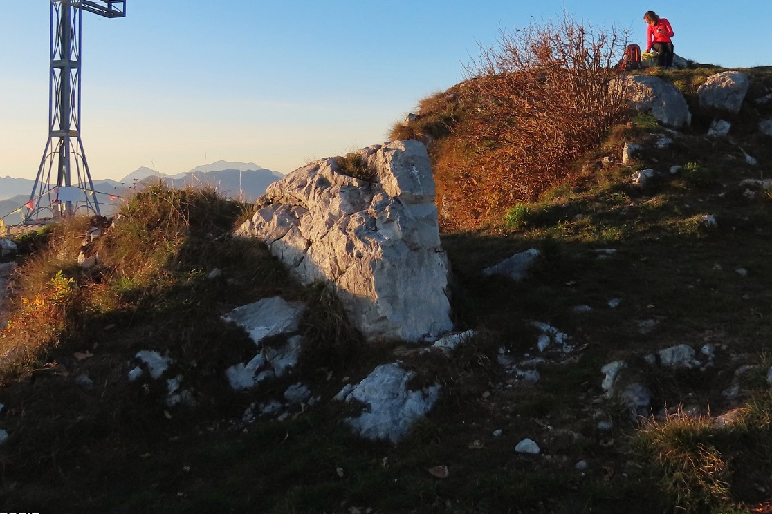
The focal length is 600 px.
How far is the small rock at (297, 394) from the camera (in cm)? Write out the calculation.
Opposite edges: (283, 393), (311, 393)
Real size ~ 29.5 cm
Size in the image = 311 - 283 = 28 px
Depth = focal length * real size / size in the image = 600 * 29.5 / 28 = 632.1 cm
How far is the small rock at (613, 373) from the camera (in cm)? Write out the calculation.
Opposite edges: (621, 360), (604, 390)
Real size ~ 35.7 cm
Size in the image = sqrt((621 - 604)**2 + (390 - 360)**2) = 34 px
Depth = focal length * real size / size in the image = 600 * 35.7 / 34 = 630.0 cm
